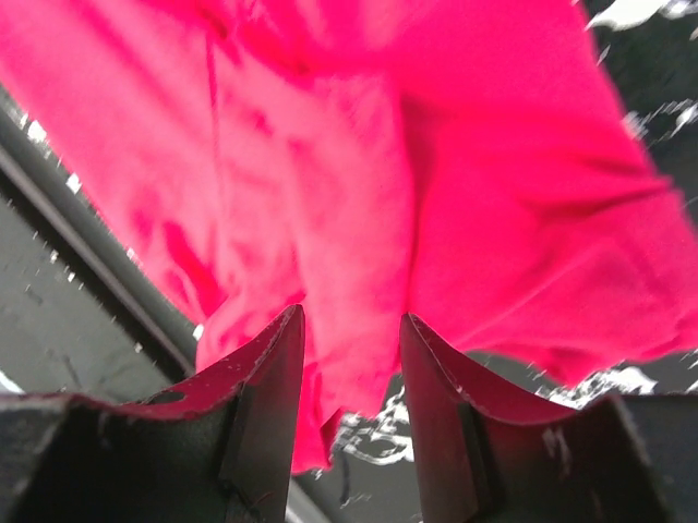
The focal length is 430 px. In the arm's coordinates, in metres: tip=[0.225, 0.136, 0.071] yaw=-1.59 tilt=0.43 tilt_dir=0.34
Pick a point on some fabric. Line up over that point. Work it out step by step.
Fabric: pixel (366, 162)
Spot straight below the gripper: (360, 280)
Error right in the picture ~ 0.003 m
Error up in the picture ~ 0.049 m
Picture right, in the arm's axes = (cos(yaw), sin(yaw)) = (cos(-1.59), sin(-1.59)) = (-0.019, -1.000)
Picture up, in the arm's axes = (-sin(yaw), cos(yaw)) = (1.000, -0.019)
Move = error right * picture right + error up * picture up = 0.003 * (-0.019, -1.000) + 0.049 * (1.000, -0.019) = (0.049, -0.004) m
New position = tip + move = (0.225, 0.136) + (0.049, -0.004) = (0.274, 0.132) m
Length of the move = sqrt(0.049**2 + (-0.004)**2) = 0.049 m
Lined up to begin with (within 0.02 m)? 0.049 >= 0.02, so no
